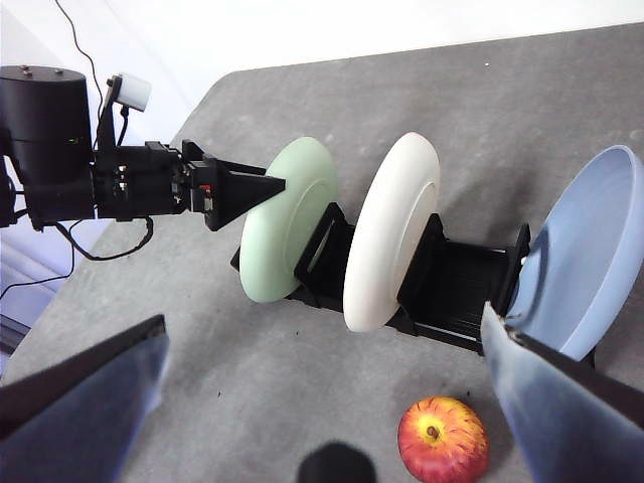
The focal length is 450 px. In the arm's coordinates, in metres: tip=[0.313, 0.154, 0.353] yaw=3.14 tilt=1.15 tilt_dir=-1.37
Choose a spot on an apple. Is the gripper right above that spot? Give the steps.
Apple: pixel (444, 448)
Spot straight below the gripper: below the picture
Gap right in the picture ≈ 0.036 m
Gap up in the picture ≈ -0.053 m, ignoring height (the point only appears above the landing spot because of the viewpoint)
Picture right, in the arm's axes = (cos(yaw), sin(yaw)) = (cos(3.14), sin(3.14)) = (-1.000, 0.002)
Picture up, in the arm's axes = (-sin(yaw), cos(yaw)) = (-0.002, -1.000)
Move = gap right × picture right + gap up × picture up = 0.036 × (-1.000, 0.002) + (-0.053) × (-0.002, -1.000) = (-0.036, 0.053) m
Goal = tip + move = (0.313, 0.154) + (-0.036, 0.053) = (0.277, 0.207) m
Length of the move = √((-0.036)² + 0.053²) = 0.064 m
Lined up (within 0.02 m)? 0.064 ≥ 0.02, so no
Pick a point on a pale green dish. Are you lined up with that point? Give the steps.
Pale green dish: pixel (280, 225)
Spot straight below the gripper: below the picture
Gap right in the picture ≈ -0.129 m
Gap up in the picture ≈ 0.242 m
Picture right, in the arm's axes = (cos(yaw), sin(yaw)) = (cos(3.14), sin(3.14)) = (-1.000, 0.002)
Picture up, in the arm's axes = (-sin(yaw), cos(yaw)) = (-0.002, -1.000)
Move = gap right × picture right + gap up × picture up = -0.129 × (-1.000, 0.002) + 0.242 × (-0.002, -1.000) = (0.129, -0.242) m
Goal = tip + move = (0.313, 0.154) + (0.129, -0.242) = (0.442, -0.088) m
Length of the move = √(0.129² + (-0.242)²) = 0.274 m
Lined up (within 0.02 m)? 0.274 ≥ 0.02, so no
